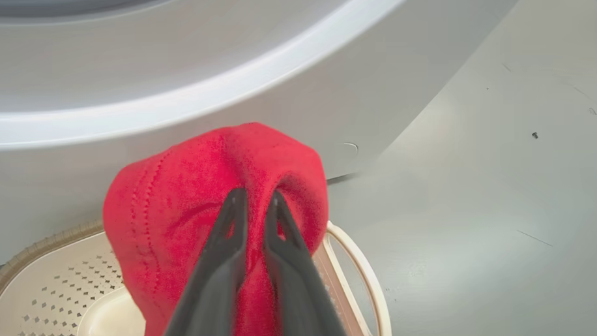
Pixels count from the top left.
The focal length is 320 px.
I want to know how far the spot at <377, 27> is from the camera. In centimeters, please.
The camera is 19.5 cm from the spot at <377, 27>.
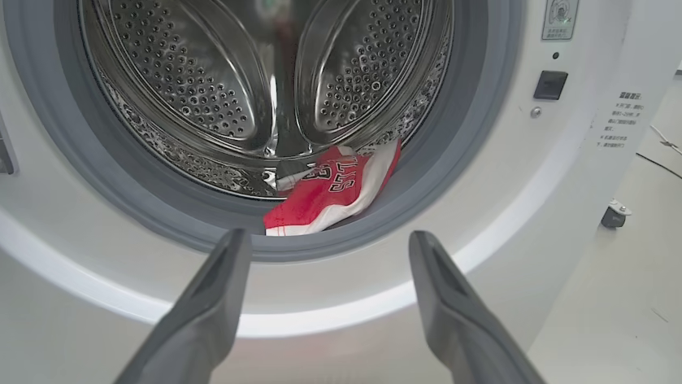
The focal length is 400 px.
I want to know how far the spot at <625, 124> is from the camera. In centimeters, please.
The camera is 28.8 cm from the spot at <625, 124>.
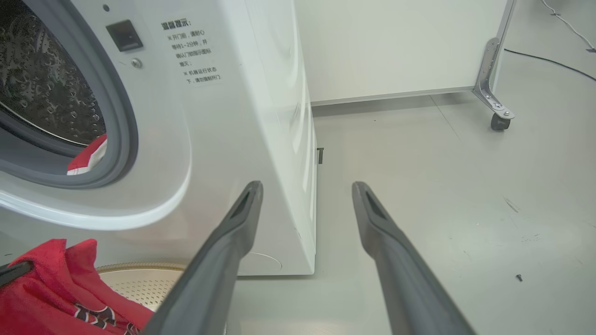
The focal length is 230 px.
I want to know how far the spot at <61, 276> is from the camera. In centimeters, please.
The camera is 20.5 cm from the spot at <61, 276>.
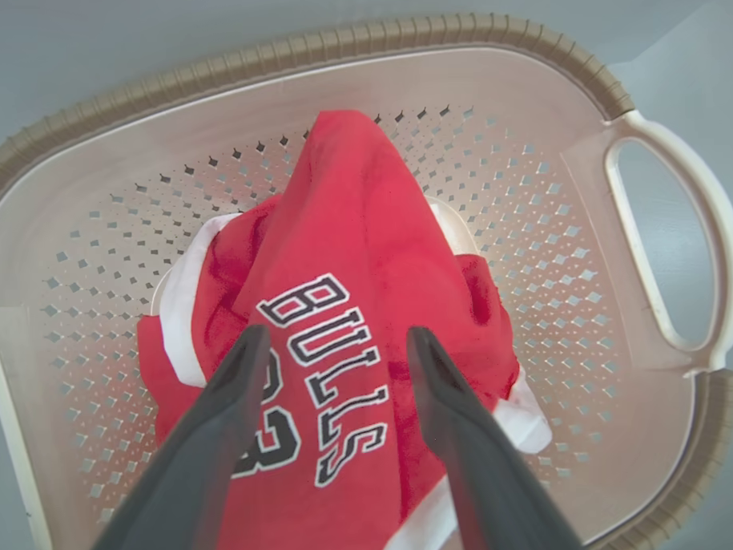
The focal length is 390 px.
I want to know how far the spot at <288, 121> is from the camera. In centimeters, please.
The camera is 17.1 cm from the spot at <288, 121>.
